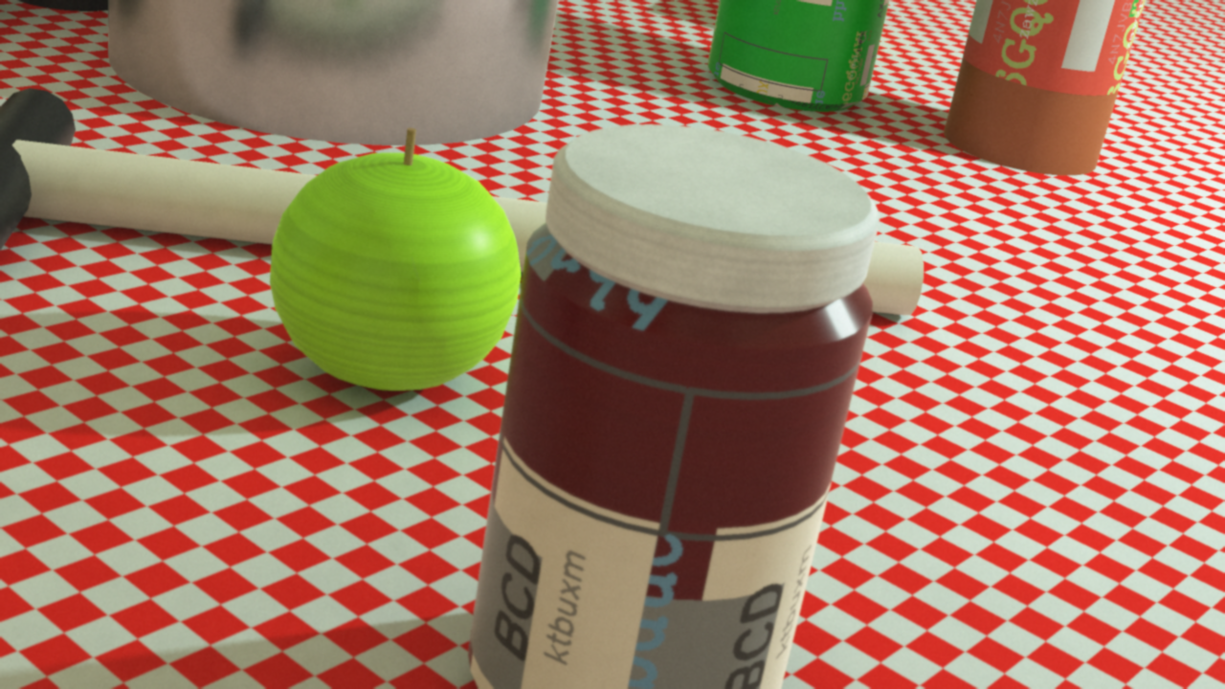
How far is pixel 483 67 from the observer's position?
2.233 ft

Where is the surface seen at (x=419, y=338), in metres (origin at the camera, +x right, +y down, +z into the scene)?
(-0.052, -0.002, 0.443)

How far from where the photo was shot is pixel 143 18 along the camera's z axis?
66.8cm

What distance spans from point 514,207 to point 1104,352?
21.8 centimetres

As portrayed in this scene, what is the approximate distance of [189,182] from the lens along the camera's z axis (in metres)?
0.539

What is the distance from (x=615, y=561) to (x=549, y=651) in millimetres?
27

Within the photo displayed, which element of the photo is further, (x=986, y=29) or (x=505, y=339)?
(x=986, y=29)

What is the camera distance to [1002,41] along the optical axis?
76.8 centimetres

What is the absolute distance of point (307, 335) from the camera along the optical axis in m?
0.451

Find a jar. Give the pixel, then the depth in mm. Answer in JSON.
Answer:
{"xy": [671, 412], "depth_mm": 297}

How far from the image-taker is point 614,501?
30.7cm

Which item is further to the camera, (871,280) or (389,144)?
(389,144)

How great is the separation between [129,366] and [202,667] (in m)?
0.141

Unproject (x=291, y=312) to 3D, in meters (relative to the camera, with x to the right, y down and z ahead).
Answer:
(-0.088, -0.009, 0.451)

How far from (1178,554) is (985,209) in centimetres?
28.4

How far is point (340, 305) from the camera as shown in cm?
44.0

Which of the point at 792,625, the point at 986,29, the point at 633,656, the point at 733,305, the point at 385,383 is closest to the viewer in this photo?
the point at 733,305

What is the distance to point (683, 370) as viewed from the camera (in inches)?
11.56
